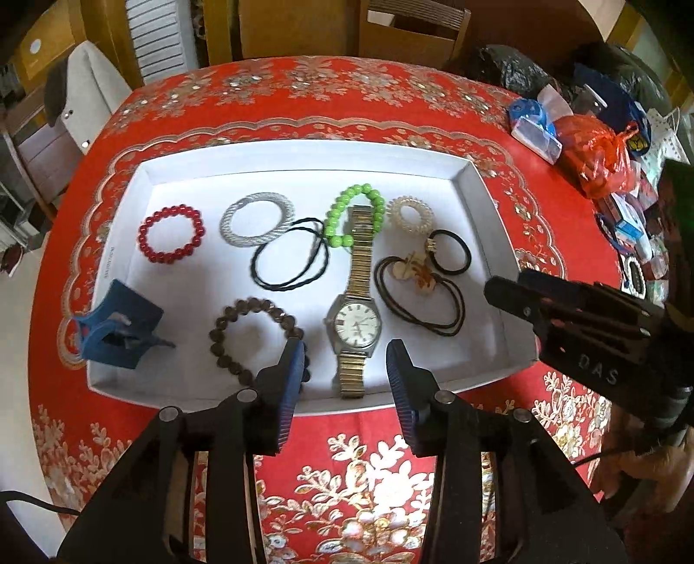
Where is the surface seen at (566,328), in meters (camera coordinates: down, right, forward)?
(0.019, 0.095, 0.083)

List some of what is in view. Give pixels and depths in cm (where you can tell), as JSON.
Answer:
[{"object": "silver twisted bangle", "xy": [230, 230]}, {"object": "gold watch", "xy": [356, 323], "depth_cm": 18.5}, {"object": "white tray", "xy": [304, 152], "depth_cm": 22.0}, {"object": "red bead bracelet", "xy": [143, 243]}, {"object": "brown bead bracelet", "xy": [221, 330]}, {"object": "orange plastic bag", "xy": [594, 152]}]

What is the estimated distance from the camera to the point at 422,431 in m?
0.070

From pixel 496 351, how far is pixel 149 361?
27.8 centimetres

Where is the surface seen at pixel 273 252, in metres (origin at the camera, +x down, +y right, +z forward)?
(-0.024, -0.053, 0.199)

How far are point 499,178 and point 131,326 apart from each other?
40.5cm

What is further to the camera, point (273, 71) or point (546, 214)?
point (273, 71)

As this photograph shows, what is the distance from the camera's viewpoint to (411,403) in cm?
7.8

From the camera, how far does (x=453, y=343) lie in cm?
19.3

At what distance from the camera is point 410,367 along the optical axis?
3.86 inches

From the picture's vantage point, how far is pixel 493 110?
14.97 inches

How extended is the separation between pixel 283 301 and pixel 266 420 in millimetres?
119

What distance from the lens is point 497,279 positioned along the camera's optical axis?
0.145 meters

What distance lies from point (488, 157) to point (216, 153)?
336 mm

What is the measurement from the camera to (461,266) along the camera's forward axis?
22.0 centimetres

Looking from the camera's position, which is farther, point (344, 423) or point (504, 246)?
point (504, 246)

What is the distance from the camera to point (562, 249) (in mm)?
261

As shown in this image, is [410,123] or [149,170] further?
[410,123]
